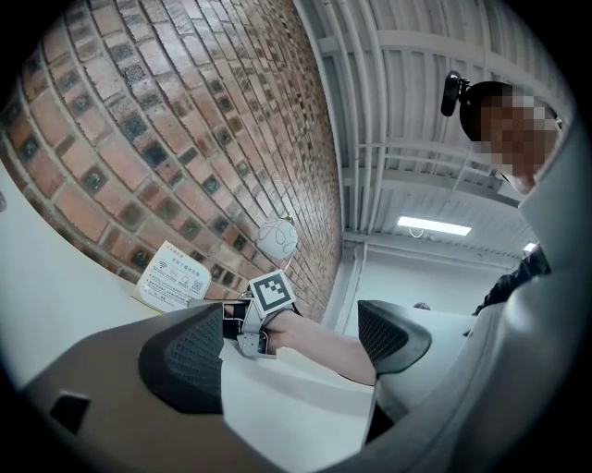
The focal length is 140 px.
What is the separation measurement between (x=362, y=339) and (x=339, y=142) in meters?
2.289

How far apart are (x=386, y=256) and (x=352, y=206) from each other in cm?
154.2

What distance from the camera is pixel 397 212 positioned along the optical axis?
7.621ft

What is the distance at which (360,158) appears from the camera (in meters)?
1.533

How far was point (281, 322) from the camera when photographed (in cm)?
21.4

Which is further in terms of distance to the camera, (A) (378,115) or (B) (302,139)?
(A) (378,115)

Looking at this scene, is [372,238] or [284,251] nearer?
[284,251]

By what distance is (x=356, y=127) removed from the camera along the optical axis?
3.794 ft

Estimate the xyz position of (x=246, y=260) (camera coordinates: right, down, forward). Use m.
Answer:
(-0.167, 0.103, 0.495)

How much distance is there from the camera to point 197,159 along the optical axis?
0.282 metres

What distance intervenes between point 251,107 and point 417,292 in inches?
147.02

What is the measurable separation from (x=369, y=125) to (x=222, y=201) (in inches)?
60.77

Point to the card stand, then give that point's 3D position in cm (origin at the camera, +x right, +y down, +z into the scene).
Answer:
(173, 276), at (-22.4, 8.4, 21.1)

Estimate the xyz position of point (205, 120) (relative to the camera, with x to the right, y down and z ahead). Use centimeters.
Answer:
(-22.0, -28.7, 26.7)

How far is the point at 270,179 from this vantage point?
1.781 feet

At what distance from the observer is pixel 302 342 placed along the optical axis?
0.200 metres

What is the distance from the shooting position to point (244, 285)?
0.505 m

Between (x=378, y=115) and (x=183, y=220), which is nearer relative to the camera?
(x=183, y=220)
